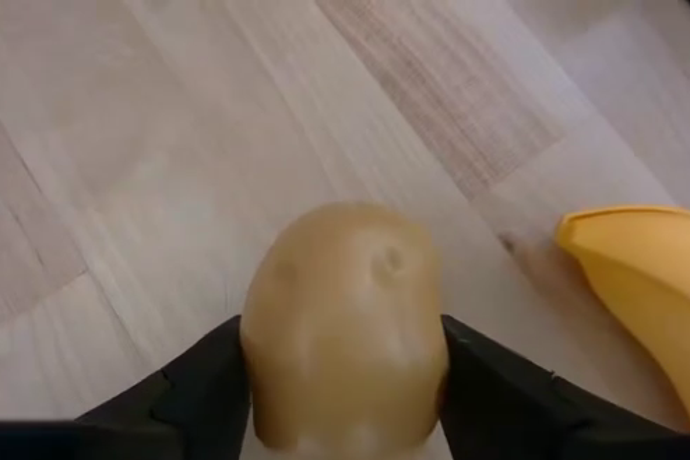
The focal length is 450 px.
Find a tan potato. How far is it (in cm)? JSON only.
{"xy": [342, 330], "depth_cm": 7.8}
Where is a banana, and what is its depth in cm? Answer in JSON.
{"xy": [658, 256], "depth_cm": 9.4}
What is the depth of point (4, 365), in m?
0.114
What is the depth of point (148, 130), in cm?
12.4
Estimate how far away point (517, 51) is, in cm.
12.8
